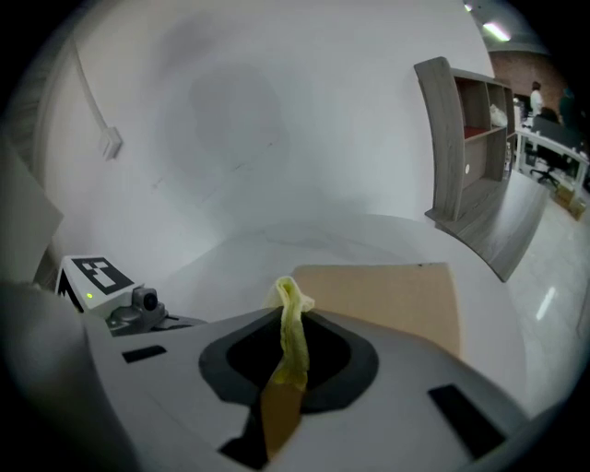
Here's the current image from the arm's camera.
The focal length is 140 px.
Point 274,158 appears at a camera distance of 352 mm.
The real-world distance between point 256,246 and point 305,223 is approximately 136 mm.
Between point 351,312 and point 241,243, the one more in the foreground is point 351,312.
From the viewpoint of this photo, point 256,246 is 343 mm away.
The z-distance from the camera to point 277,310 is 96 mm.
Measured from the camera, point 377,252 is 174 mm away.
The range from the camera to point 305,223 is 312 mm.
